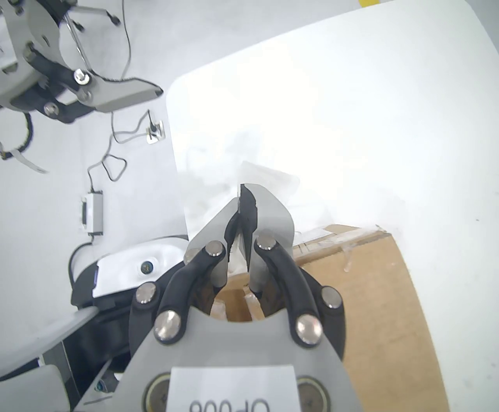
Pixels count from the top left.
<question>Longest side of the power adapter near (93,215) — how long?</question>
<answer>It's about 27.6 centimetres long.</answer>
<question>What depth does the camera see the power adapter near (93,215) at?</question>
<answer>Estimated at 112.2 centimetres.</answer>
